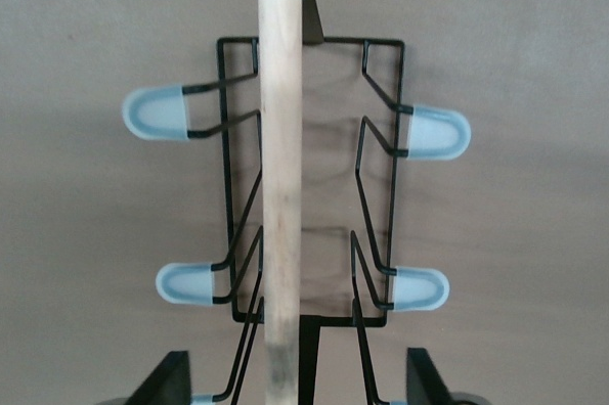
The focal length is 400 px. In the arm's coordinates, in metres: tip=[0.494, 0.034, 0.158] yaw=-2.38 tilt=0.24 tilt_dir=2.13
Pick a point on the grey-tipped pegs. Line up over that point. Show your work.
Grey-tipped pegs: at (154, 113)
Where the gripper would land: (299, 359)
Gap right in the image ≈ -0.051 m
Gap up in the image ≈ 0.100 m
Image right, in the arm's axes = (cos(yaw), sin(yaw)) = (cos(-2.38), sin(-2.38)) = (-0.724, -0.690)
Image up, in the arm's axes = (-sin(yaw), cos(yaw)) = (0.690, -0.724)
Move = gap right × image right + gap up × image up = -0.051 × (-0.724, -0.690) + 0.100 × (0.690, -0.724) = (0.106, -0.037) m
Target = tip + move = (0.494, 0.034) + (0.106, -0.037) = (0.600, -0.003) m
Distance to move = √(0.106² + (-0.037)²) = 0.112 m
Lined up to begin with (within 0.02 m)? 0.112 ≥ 0.02, so no
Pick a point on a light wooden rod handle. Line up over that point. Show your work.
Light wooden rod handle: at (281, 217)
Where the gripper would land: (299, 359)
Gap right in the image ≈ -0.002 m
Gap up in the image ≈ 0.066 m
Image right, in the arm's axes = (cos(yaw), sin(yaw)) = (cos(-2.38), sin(-2.38)) = (-0.724, -0.690)
Image up, in the arm's axes = (-sin(yaw), cos(yaw)) = (0.690, -0.724)
Move = gap right × image right + gap up × image up = -0.002 × (-0.724, -0.690) + 0.066 × (0.690, -0.724) = (0.047, -0.046) m
Target = tip + move = (0.494, 0.034) + (0.047, -0.046) = (0.541, -0.012) m
Distance to move = √(0.047² + (-0.046)²) = 0.066 m
Lined up to begin with (within 0.02 m)? 0.066 ≥ 0.02, so no
